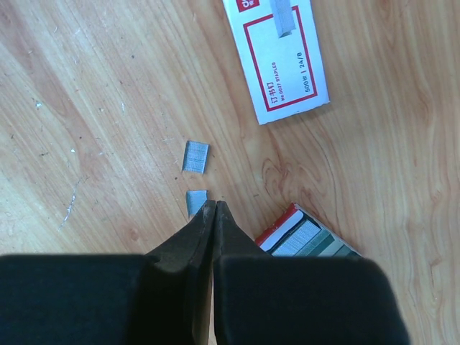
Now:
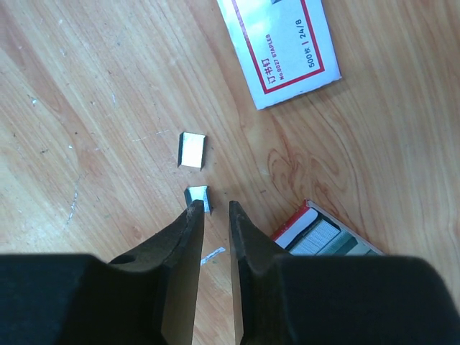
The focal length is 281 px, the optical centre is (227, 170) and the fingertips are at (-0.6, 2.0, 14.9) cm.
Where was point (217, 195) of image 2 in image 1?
[215, 199]
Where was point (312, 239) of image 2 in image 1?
[297, 237]
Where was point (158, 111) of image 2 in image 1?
[165, 121]
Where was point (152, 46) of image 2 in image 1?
[165, 62]
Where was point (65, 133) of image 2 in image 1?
[69, 137]
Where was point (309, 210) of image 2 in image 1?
[297, 211]
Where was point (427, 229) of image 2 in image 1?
[387, 227]
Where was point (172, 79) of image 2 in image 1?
[181, 93]
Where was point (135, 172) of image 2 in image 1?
[138, 176]
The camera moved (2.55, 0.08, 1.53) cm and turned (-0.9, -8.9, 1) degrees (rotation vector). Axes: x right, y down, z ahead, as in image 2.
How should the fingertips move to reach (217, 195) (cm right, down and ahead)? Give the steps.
In image 1: (215, 199)
Lens distortion: small
Without the rotation = (215, 199) rotated by (0.9, 8.9, -1) degrees = (259, 195)
Shift in x = 259 - 217 = 42 px
Pixels from centre = 259 - 227 = 32 px
Depth = (focal length * move right - pixels from centre * move ahead) / shift = (281 * 2.55 - 32 * 1.53) / 42 = (716.55 - 48.96) / 42 = 667.59 / 42 = 15.9 cm
Right of the camera = (x - centre x) * depth / focal length = (217 - 227) * 15.9 / 281 = -0.6 cm
Down from the camera = (y - centre y) * depth / focal length = (195 - 170) * 15.9 / 281 = 1.4 cm
From the fingertips = (right, down, depth) - fingertips = (-0.6, 1.4, 15.9) - (-0.6, 2.0, 14.9) = (0.0, -0.6, 1.0) cm
Between the fingers? maybe
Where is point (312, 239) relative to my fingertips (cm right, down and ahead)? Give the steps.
In image 1: (297, 237)
Lens distortion: small
Without the rotation = (297, 237) rotated by (0.9, 8.9, -1) degrees = (346, 234)
Shift in x = 346 - 312 = 34 px
Pixels from centre = 346 - 227 = 119 px
Depth = (focal length * move right - pixels from centre * move ahead) / shift = (281 * 2.55 - 119 * 1.53) / 34 = (716.55 - 182.07) / 34 = 534.48 / 34 = 15.7 cm
Right of the camera = (x - centre x) * depth / focal length = (312 - 227) * 15.7 / 281 = 4.7 cm
Down from the camera = (y - centre y) * depth / focal length = (239 - 170) * 15.7 / 281 = 3.9 cm
From the fingertips = (right, down, depth) - fingertips = (4.7, 3.9, 15.7) - (-0.6, 2.0, 14.9) = (5.3, 1.9, 0.8) cm
Between the fingers? no
